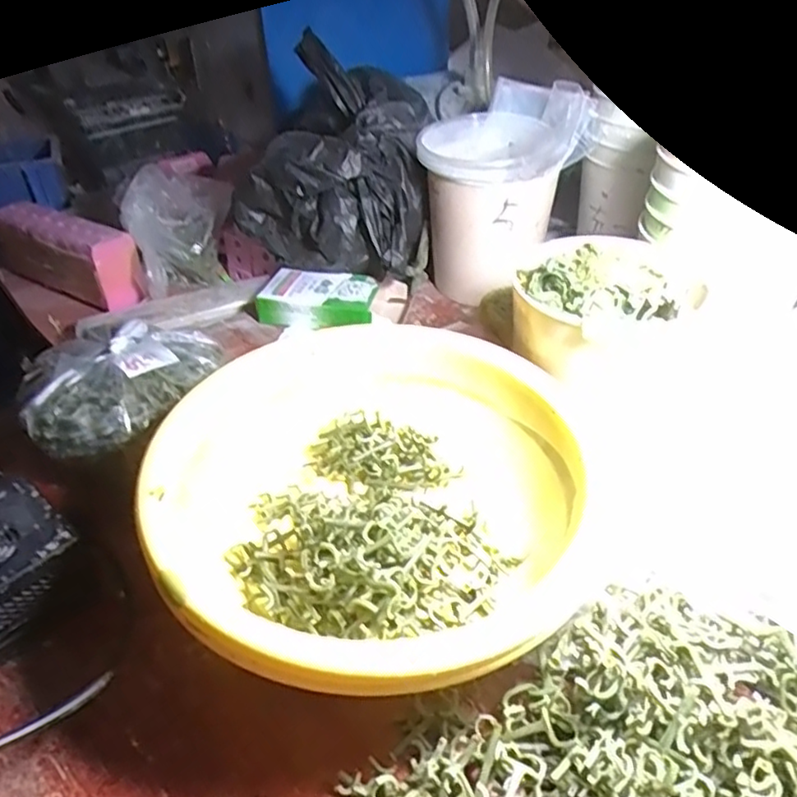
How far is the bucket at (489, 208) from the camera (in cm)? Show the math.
Endpoints: (477, 112), (477, 306)
Real size: about 17.4 cm
Size in the image = 306 - 112 = 194 px
Focal length: about 650 px
Depth = focal length * real size / size in the image = 650 * 17.4 / 194 = 58.3 cm
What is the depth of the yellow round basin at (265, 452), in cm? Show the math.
Endpoints: (133, 509), (600, 509)
Real size: about 25.4 cm
Size in the image = 600 - 133 = 467 px
Depth = focal length * real size / size in the image = 650 * 25.4 / 467 = 35.4 cm
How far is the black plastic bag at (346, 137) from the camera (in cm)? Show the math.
Endpoints: (310, 27), (310, 269)
Real size: about 22.0 cm
Size in the image = 269 - 27 = 242 px
Depth = focal length * real size / size in the image = 650 * 22.0 / 242 = 59.1 cm
